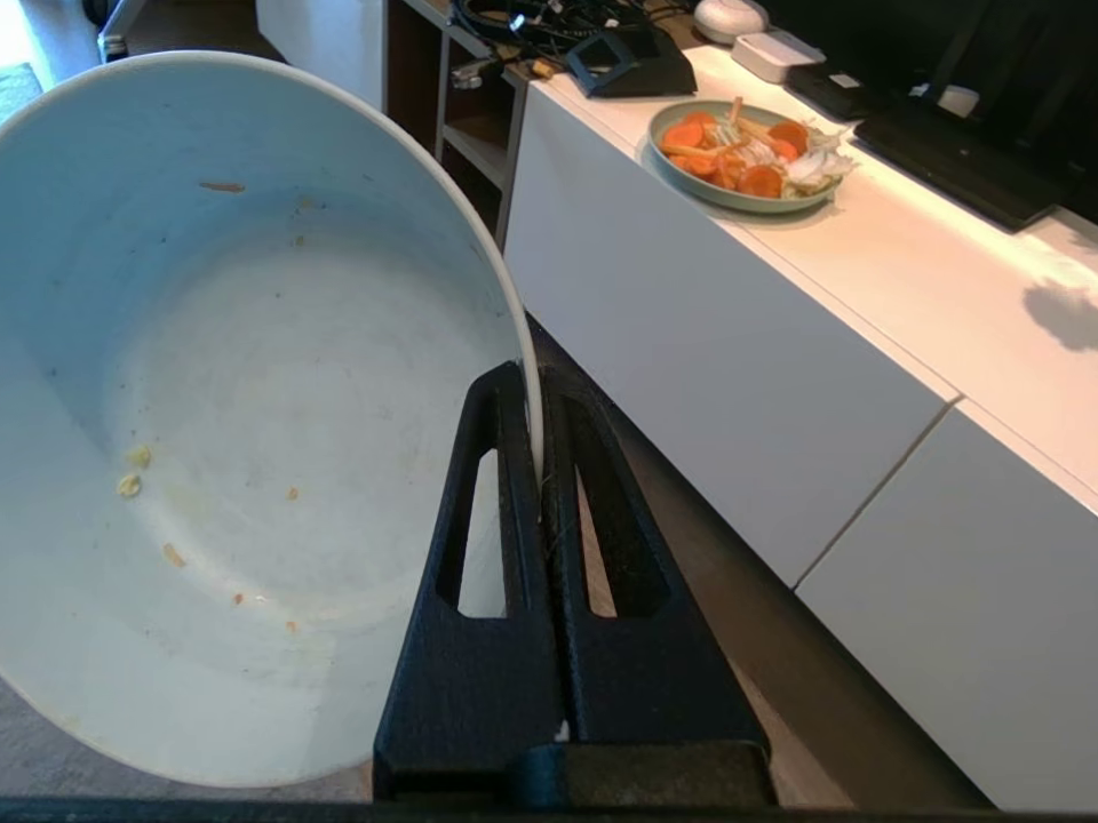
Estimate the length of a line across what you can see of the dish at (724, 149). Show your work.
True size ~ 19.7 cm
Opposite edges: (652, 122), (832, 190)
Size in the image = sqrt((832 - 652)**2 + (190 - 122)**2) = 192 px
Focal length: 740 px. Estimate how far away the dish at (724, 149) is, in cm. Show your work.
Distance from the camera = focal length * true size / size in the image = 740 * 19.7 / 192 = 75.9 cm
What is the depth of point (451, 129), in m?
1.072
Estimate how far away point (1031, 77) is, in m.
0.783
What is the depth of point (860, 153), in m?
0.815
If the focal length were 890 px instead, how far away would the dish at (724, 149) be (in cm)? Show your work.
Distance from the camera = focal length * true size / size in the image = 890 * 19.7 / 192 = 91.3 cm
